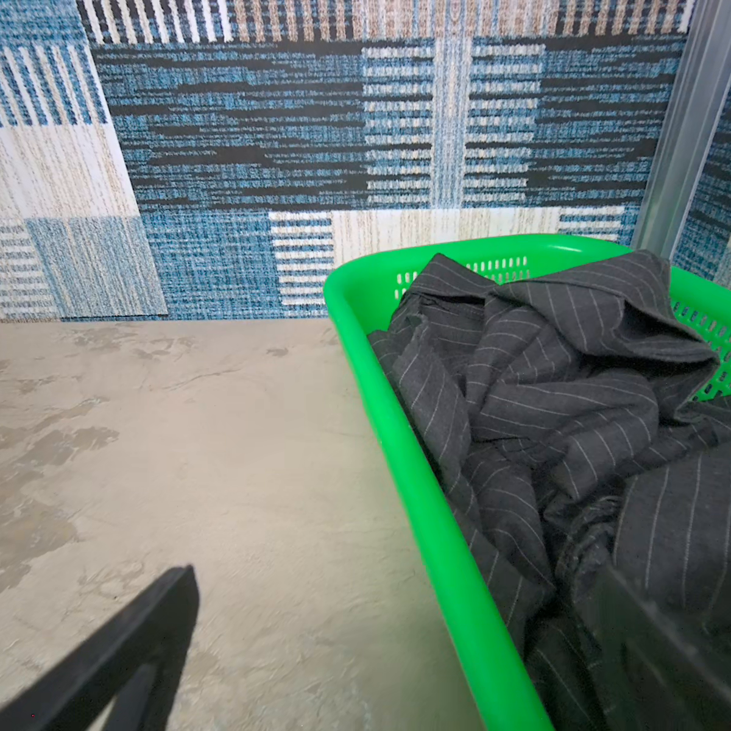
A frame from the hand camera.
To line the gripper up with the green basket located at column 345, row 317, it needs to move 28 millimetres to the left.
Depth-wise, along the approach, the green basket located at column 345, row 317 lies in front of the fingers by 180 millimetres.
